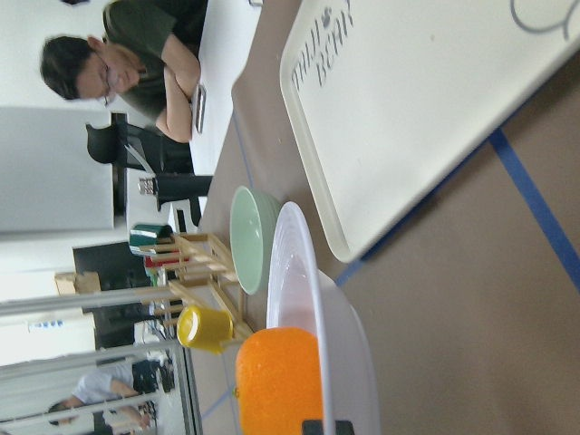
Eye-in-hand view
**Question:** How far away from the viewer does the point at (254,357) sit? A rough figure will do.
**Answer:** The depth is 8 inches.

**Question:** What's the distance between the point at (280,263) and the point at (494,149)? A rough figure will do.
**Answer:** About 6 inches.

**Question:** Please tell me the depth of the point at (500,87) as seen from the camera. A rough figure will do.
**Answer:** It's about 10 inches away.

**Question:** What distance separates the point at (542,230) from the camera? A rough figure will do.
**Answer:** Roughly 10 inches from the viewpoint.

